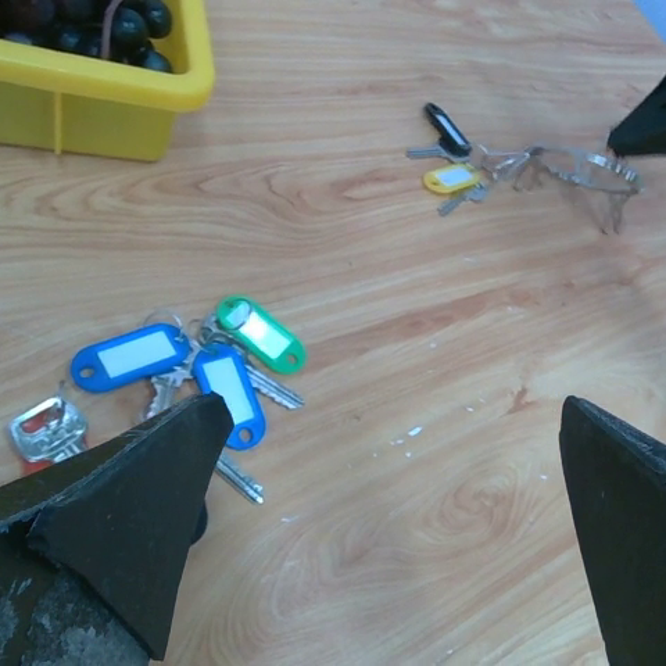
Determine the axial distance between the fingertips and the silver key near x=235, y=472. Something like 0.034 m.
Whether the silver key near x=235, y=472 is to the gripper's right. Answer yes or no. No.
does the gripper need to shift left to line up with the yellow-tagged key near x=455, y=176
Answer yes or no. No.
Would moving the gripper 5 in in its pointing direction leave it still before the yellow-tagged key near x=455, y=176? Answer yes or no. Yes.
